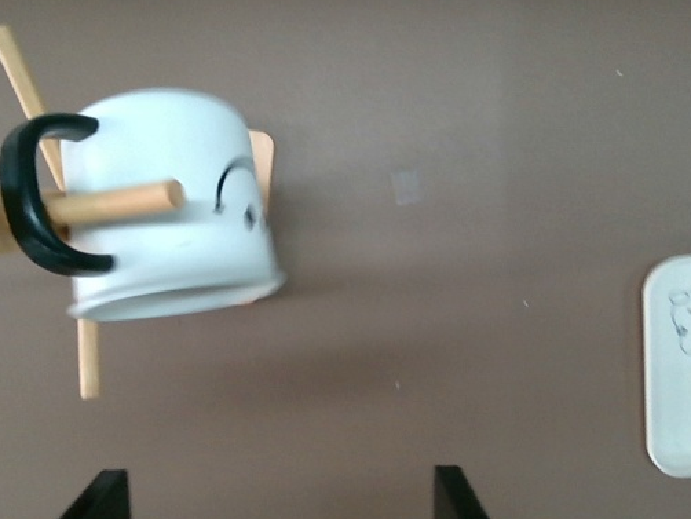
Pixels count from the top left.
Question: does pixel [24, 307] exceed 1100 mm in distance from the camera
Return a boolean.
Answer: false

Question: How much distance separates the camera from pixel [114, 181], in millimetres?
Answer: ~200 mm

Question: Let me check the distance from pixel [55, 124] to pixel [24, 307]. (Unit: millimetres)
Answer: ~377 mm

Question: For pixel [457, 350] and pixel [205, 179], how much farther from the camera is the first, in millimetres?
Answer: ~301 mm

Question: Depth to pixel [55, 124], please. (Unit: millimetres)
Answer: ~187 mm

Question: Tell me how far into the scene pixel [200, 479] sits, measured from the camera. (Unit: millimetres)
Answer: ~515 mm

